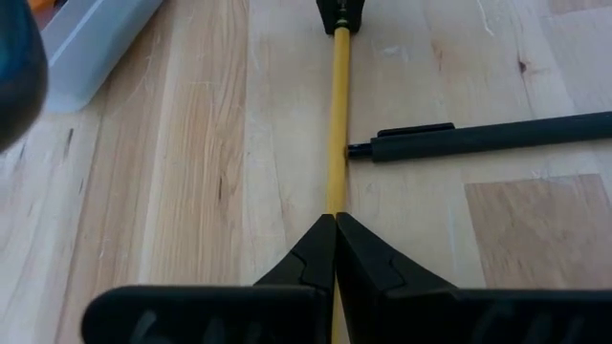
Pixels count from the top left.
Between the surface at (364, 228) and the surface at (146, 267), the distance is 94 millimeters.
The z-distance from the camera to the surface at (194, 55) is 162 millimeters.
The straight-line distance between the surface at (290, 127) and the surface at (429, 199) is 65 millimeters.
The z-distance from the camera to the surface at (290, 127) is 138 millimeters.
Depth-wise, of the surface at (576, 19) and the surface at (364, 228), the nearer is the surface at (364, 228).
Relative to the camera, the surface at (558, 105) sits at a depth of 121 millimeters.
The segment joining the surface at (576, 19) and the surface at (194, 55) has a length of 178 millimeters.
